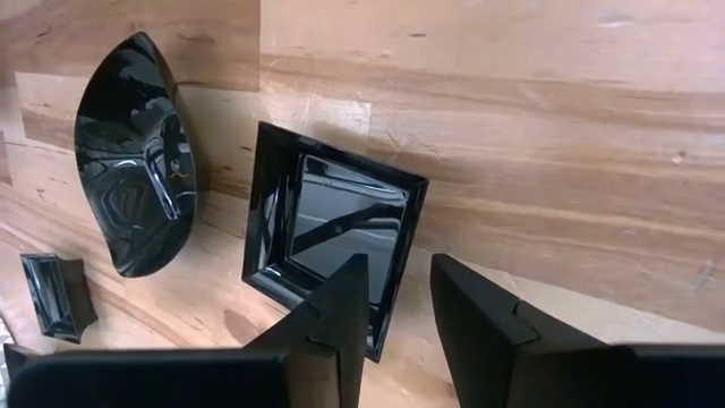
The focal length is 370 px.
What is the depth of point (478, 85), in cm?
10.2
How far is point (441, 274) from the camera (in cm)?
9.2
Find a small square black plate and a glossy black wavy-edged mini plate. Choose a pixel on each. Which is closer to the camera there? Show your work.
Small square black plate: at (335, 204), depth ≈ 12.3 cm
Glossy black wavy-edged mini plate: at (134, 158), depth ≈ 15.5 cm
Comparison: 12.3 < 15.5
Closer to the camera: small square black plate
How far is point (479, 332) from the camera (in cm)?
7.1
